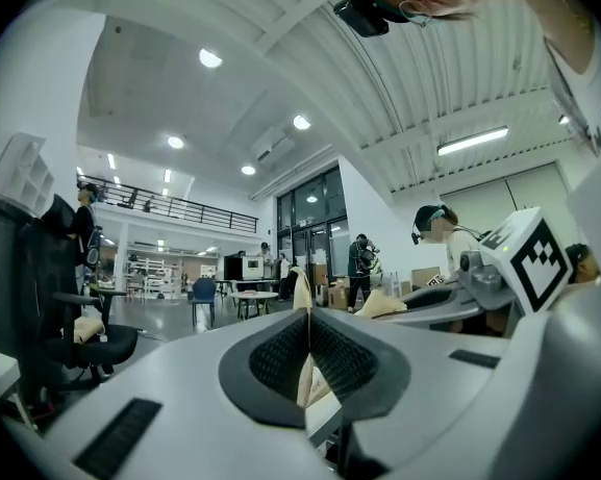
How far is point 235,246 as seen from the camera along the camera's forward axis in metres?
6.467

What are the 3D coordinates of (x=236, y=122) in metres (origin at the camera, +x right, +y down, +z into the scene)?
(-2.062, -3.746, 4.079)

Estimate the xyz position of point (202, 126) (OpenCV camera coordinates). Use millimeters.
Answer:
(-3274, -3713, 3977)

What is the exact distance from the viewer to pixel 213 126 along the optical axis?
160.34 inches

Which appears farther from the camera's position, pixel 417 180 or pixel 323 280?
pixel 323 280

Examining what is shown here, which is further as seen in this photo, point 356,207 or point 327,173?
point 327,173

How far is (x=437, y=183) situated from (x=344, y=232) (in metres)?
2.769

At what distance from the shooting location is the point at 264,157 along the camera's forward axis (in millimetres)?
4607

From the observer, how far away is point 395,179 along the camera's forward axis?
279.9cm

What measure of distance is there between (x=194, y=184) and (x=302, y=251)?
207.60 inches

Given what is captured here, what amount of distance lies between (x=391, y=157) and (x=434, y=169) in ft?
2.392

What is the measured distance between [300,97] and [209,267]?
7176 millimetres

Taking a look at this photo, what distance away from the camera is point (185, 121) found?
3612 mm

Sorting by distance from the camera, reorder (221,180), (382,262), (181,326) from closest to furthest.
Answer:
1. (181,326)
2. (382,262)
3. (221,180)

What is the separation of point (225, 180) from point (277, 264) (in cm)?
427.9

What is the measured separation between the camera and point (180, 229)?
462.4 centimetres

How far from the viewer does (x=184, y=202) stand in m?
5.128

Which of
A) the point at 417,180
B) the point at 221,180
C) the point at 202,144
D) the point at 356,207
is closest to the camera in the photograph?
the point at 417,180

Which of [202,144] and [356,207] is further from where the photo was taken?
[202,144]

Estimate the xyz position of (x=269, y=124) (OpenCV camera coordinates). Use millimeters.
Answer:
(-1013, -3664, 4221)

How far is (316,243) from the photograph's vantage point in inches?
205.47

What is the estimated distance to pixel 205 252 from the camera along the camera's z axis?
21.092 feet

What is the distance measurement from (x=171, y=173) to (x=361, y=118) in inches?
287.92
